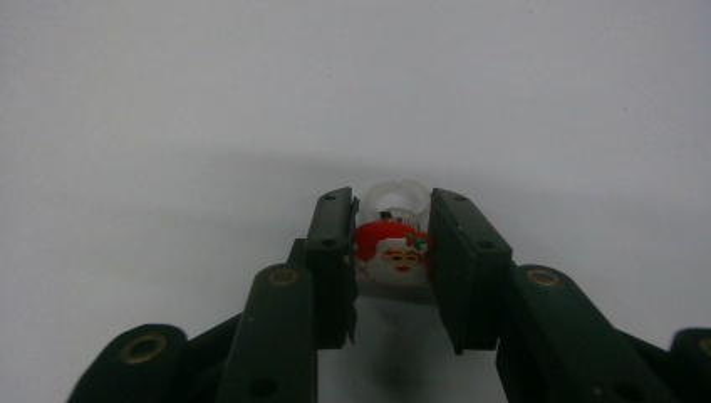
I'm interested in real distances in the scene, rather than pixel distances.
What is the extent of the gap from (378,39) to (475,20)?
4.7 cm

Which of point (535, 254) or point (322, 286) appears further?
point (535, 254)

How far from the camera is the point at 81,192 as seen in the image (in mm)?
123

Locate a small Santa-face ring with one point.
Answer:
(394, 244)

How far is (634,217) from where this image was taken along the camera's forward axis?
12.6cm

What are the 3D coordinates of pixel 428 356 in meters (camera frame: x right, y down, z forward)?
(0.021, 0.045, 0.105)

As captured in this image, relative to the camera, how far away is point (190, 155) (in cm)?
13.0

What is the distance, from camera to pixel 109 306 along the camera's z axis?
108 mm

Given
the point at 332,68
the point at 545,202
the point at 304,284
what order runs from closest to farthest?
the point at 304,284 → the point at 545,202 → the point at 332,68

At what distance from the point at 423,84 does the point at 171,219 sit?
0.350 feet

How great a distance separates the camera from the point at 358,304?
109mm

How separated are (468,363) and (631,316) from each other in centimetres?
5.4

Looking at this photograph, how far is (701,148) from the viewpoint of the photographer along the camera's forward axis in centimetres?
13.9

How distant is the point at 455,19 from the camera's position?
0.165 m

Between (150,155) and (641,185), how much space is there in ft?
0.584

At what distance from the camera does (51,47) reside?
14.9cm

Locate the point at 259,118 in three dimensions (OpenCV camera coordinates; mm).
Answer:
(-36, -31, 138)

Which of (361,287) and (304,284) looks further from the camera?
(361,287)
